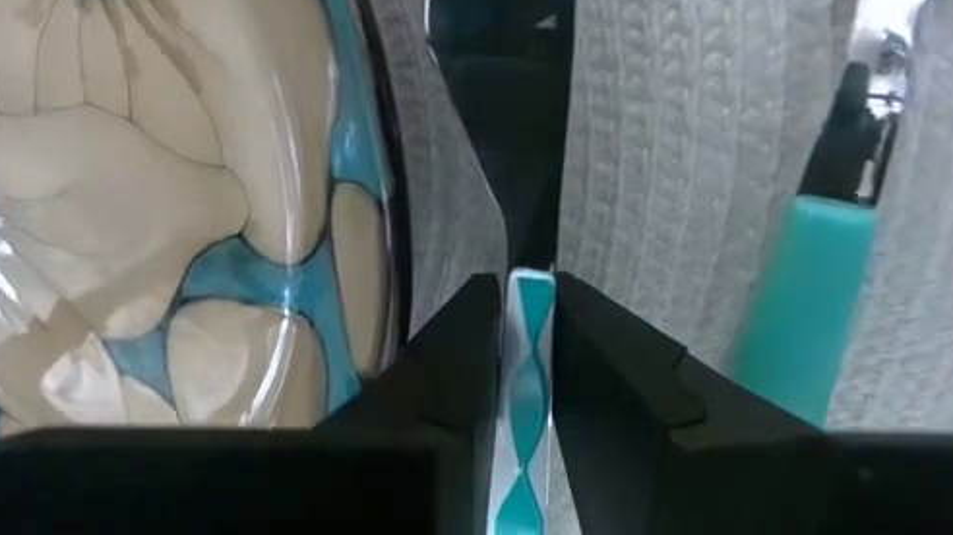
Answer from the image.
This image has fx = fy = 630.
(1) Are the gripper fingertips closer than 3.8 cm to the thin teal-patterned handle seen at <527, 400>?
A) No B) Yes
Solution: B) Yes
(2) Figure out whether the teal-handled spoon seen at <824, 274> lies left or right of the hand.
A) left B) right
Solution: B) right
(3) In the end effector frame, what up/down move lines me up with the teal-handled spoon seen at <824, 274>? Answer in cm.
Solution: 1.4 cm up
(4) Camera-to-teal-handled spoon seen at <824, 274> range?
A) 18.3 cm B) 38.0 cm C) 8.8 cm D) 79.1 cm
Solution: C) 8.8 cm
